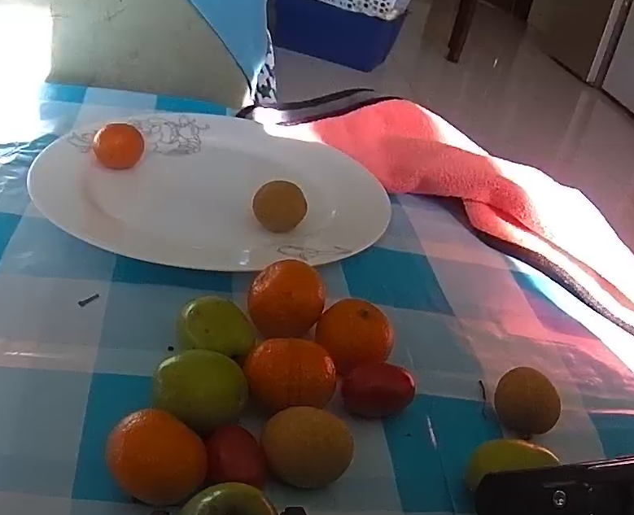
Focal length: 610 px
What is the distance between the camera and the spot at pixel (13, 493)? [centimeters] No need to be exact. The spot at pixel (13, 493) sits about 17 centimeters away.
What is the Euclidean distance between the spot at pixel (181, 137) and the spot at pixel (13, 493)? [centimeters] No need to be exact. Just about 28 centimeters.
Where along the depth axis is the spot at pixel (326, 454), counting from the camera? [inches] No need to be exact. It's about 7 inches away.
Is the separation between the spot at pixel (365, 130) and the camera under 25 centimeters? no
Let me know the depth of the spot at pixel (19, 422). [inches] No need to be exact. 8 inches.
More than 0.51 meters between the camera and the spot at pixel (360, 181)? no
